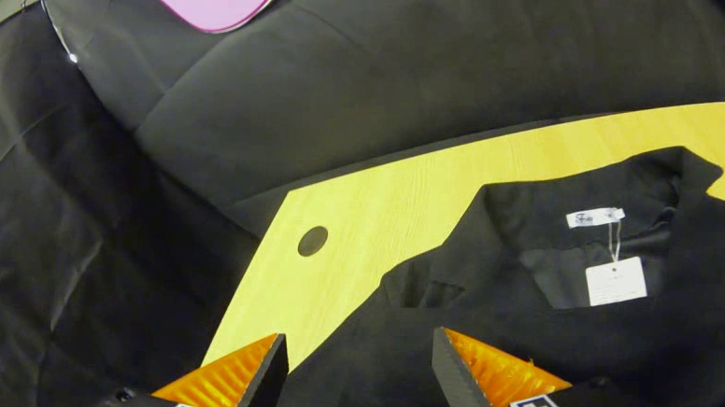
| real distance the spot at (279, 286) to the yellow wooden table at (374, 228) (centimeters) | 15.1 |
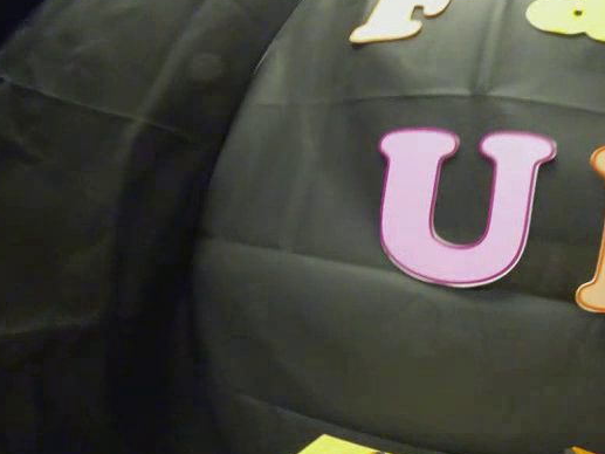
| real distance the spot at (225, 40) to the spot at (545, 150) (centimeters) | 75.7 |
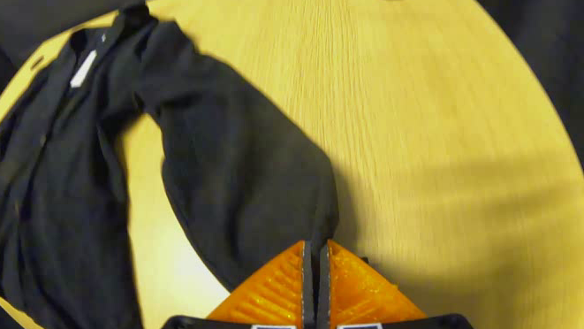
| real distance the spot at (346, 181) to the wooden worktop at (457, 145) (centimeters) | 9.6 |
